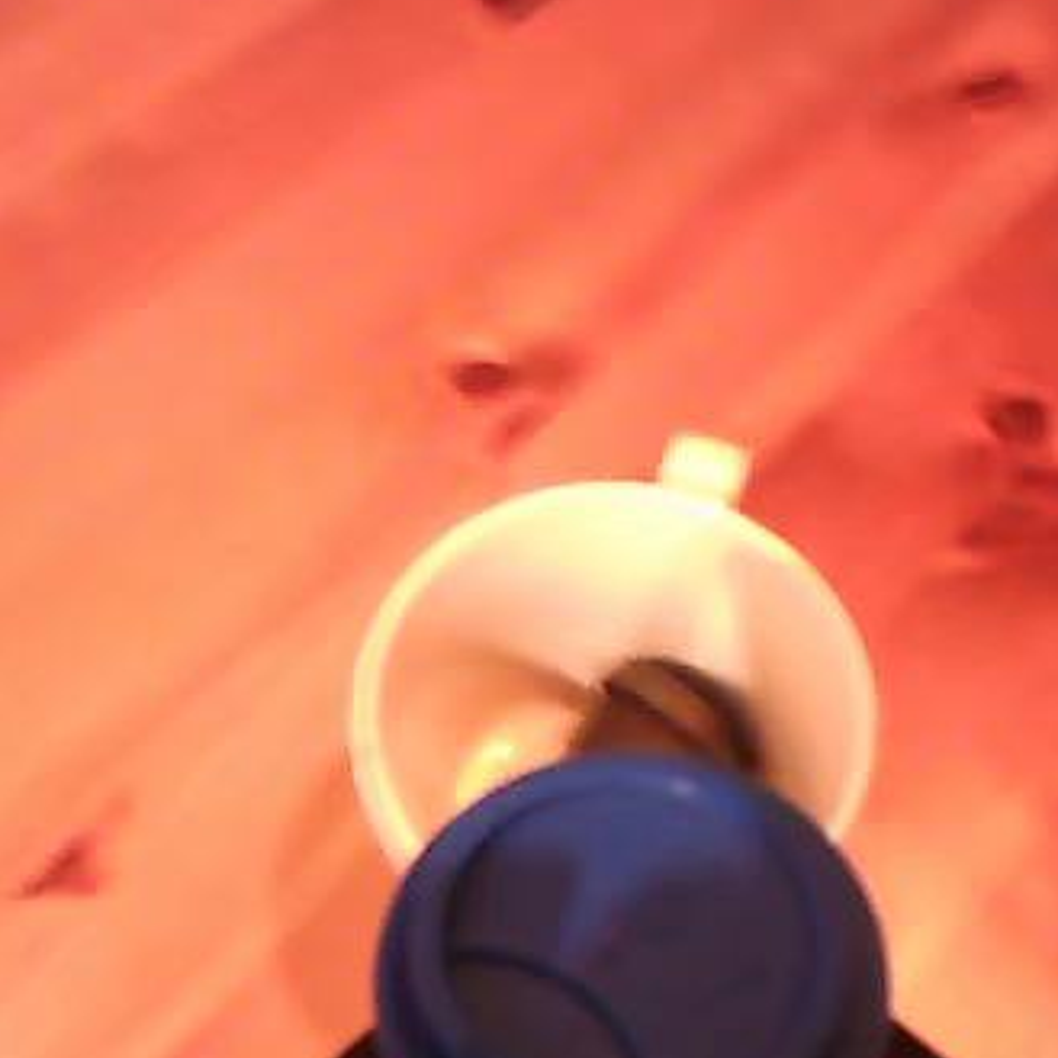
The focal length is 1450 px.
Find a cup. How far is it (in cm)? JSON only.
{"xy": [490, 644], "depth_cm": 27.3}
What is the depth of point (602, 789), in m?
0.110
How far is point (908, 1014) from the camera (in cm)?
29.4
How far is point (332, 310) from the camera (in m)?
0.357
